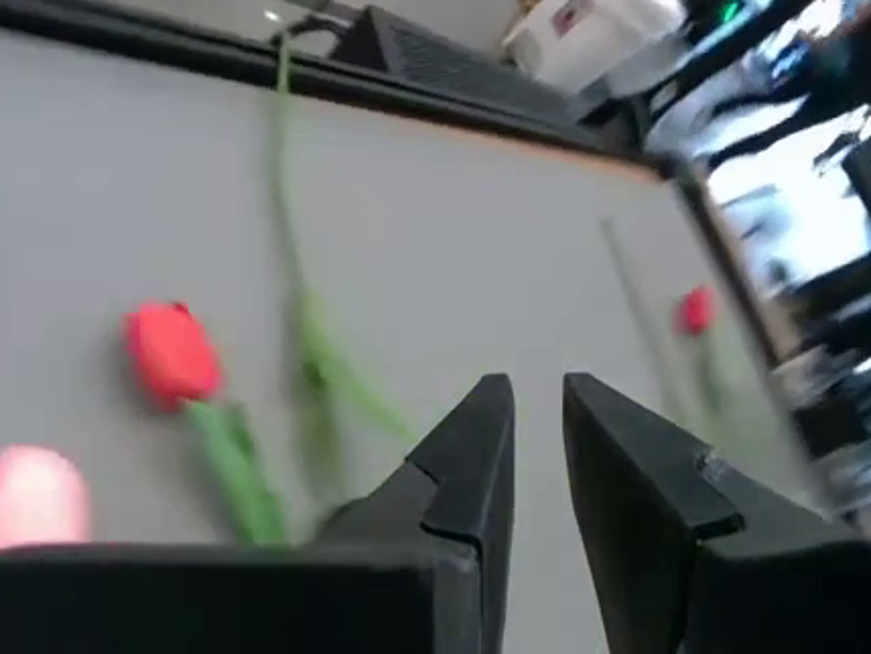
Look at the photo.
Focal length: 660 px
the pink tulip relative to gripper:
left 0.159m, down 0.080m and forward 0.084m
